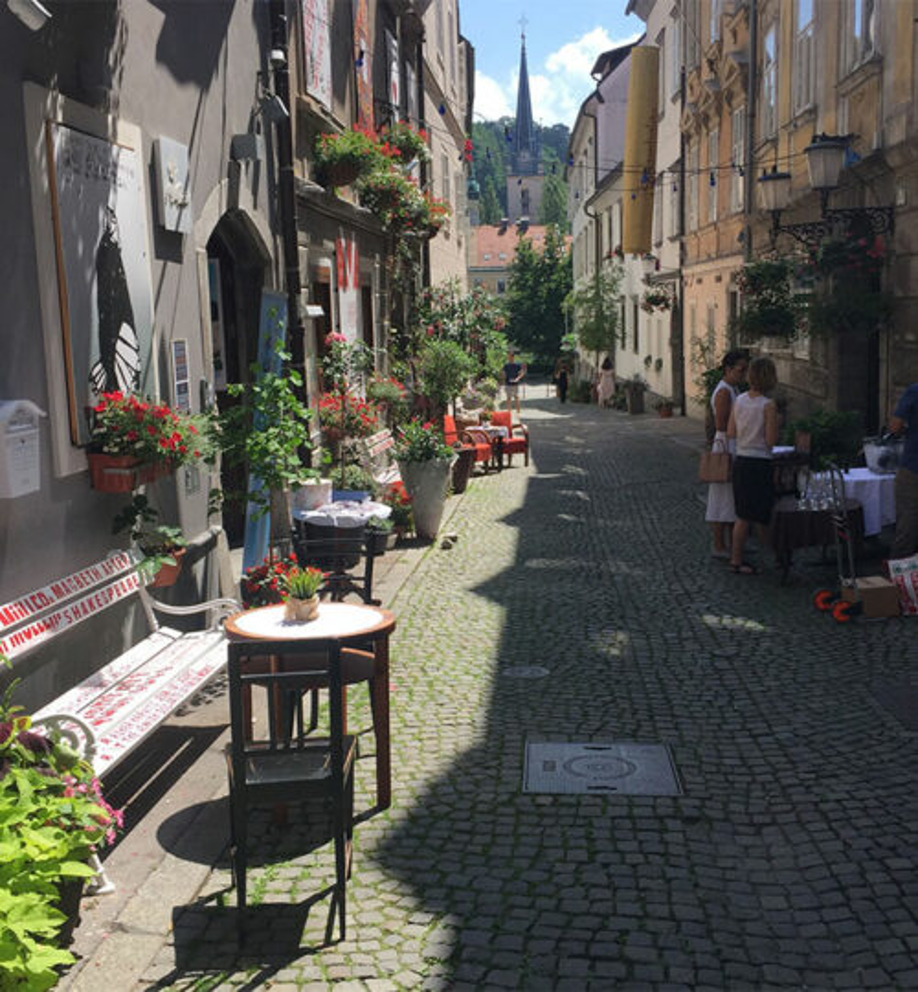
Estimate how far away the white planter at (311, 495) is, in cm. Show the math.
Edge pixels: (291, 495), (332, 495)
Physical span ≈ 36.7 cm
Apparent span = 332 - 291 = 41 px
Focal length ≈ 1100 px
Distance from the camera = focal length * physical span / apparent span = 1100 * 36.7 / 41 = 984.6 cm
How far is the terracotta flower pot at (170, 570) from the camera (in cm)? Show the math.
Edge pixels: (183, 547), (158, 588)
Physical span ≈ 28.8 cm
Apparent span = sqrt((183 - 158)^2 + (588 - 547)^2) = 48 px
Distance from the camera = focal length * physical span / apparent span = 1100 * 28.8 / 48 = 660.0 cm
